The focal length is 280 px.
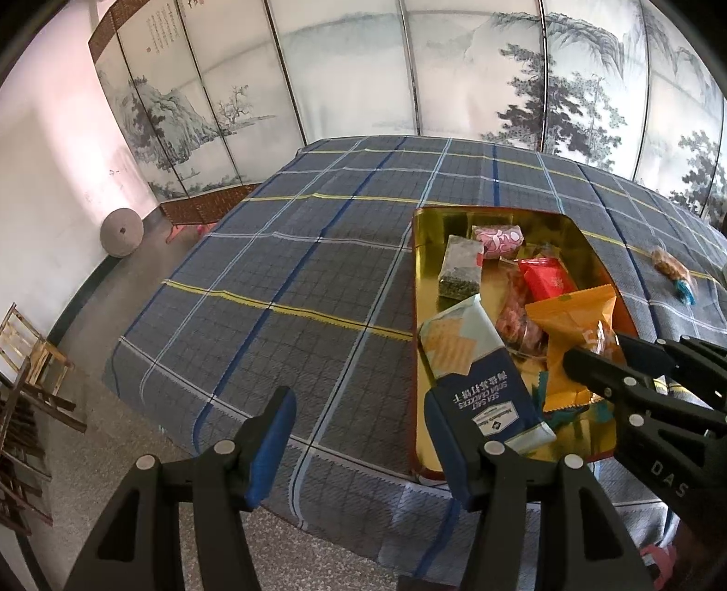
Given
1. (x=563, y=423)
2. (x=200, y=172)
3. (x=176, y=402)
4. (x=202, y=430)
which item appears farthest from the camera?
(x=200, y=172)

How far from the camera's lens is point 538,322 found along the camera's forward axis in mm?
144

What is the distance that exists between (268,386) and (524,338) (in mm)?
205

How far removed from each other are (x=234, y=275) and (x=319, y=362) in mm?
175

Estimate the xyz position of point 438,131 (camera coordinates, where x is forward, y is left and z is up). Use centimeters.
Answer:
(96.2, -29.4, 65.1)

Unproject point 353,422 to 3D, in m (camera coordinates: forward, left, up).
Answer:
(0.183, 0.007, -0.088)

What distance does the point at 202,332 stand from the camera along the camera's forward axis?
10.41 inches

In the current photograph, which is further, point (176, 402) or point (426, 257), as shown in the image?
point (426, 257)

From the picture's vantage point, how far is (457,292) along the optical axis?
23.3cm

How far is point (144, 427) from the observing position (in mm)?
809

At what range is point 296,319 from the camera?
256 millimetres

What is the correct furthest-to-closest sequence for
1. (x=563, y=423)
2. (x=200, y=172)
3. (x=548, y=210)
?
(x=200, y=172) → (x=548, y=210) → (x=563, y=423)

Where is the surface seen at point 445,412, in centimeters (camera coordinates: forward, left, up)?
(9.2, -2.9, -4.2)

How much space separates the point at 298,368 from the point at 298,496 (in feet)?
0.33

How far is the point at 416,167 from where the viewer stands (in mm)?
457

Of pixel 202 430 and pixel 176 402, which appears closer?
pixel 202 430

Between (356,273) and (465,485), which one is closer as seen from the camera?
(465,485)

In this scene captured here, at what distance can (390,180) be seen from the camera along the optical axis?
0.43 meters

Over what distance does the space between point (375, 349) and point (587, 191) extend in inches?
19.04

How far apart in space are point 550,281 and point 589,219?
9.15 inches

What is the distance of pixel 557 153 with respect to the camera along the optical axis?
79.2 cm

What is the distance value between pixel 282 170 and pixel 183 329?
414 millimetres

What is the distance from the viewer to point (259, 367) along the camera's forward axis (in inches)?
8.88
